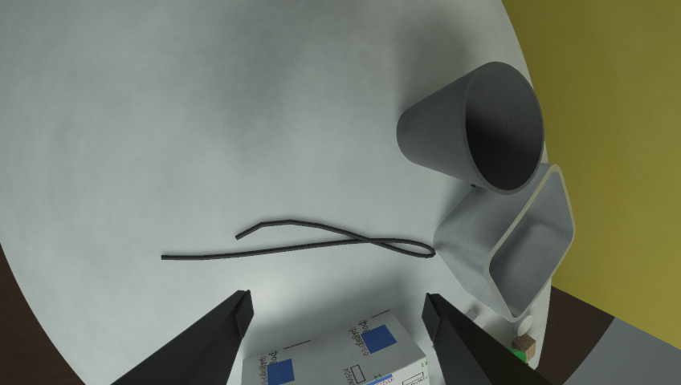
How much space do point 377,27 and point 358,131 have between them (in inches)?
4.34

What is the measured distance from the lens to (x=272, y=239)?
0.758ft

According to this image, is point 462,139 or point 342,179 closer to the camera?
point 462,139

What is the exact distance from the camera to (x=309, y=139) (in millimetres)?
227

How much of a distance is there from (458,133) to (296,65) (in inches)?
5.97

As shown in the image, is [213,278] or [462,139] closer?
[462,139]

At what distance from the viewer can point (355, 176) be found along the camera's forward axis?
0.242 meters

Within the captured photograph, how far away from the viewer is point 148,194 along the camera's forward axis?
0.197m

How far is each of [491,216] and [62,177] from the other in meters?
0.435

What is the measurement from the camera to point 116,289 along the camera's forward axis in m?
0.196

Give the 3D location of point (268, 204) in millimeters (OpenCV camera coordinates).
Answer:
(-63, 10, 226)

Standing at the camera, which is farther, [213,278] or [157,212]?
[213,278]

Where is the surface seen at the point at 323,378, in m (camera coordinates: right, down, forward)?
(-0.015, 0.167, 0.196)

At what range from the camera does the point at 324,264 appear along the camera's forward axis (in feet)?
0.808

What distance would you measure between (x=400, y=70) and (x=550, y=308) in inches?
102.26

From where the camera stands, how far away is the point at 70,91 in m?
0.156

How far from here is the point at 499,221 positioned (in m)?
0.208
